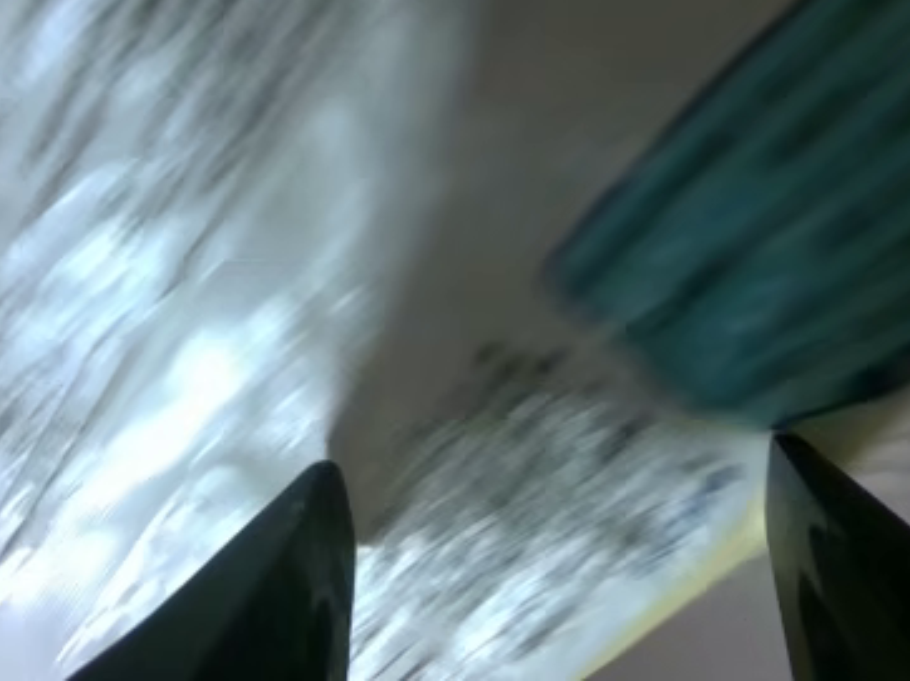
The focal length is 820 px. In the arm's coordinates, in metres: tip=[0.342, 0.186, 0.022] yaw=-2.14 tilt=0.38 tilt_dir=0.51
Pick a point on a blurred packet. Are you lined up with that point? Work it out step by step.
Blurred packet: at (222, 154)
Where the gripper would land: (608, 408)
Error right in the picture ≈ -0.066 m
Error up in the picture ≈ 0.035 m
Picture right, in the arm's axes = (cos(yaw), sin(yaw)) = (cos(-2.14), sin(-2.14)) = (-0.539, -0.842)
Picture up, in the arm's axes = (-sin(yaw), cos(yaw)) = (0.842, -0.539)
Move = error right × picture right + error up × picture up = -0.066 × (-0.539, -0.842) + 0.035 × (0.842, -0.539) = (0.065, 0.037) m
Goal = tip + move = (0.342, 0.186) + (0.065, 0.037) = (0.407, 0.223) m
Length of the move = √(0.065² + 0.037²) = 0.075 m
Lined up (within 0.02 m)? 0.075 ≥ 0.02, so no
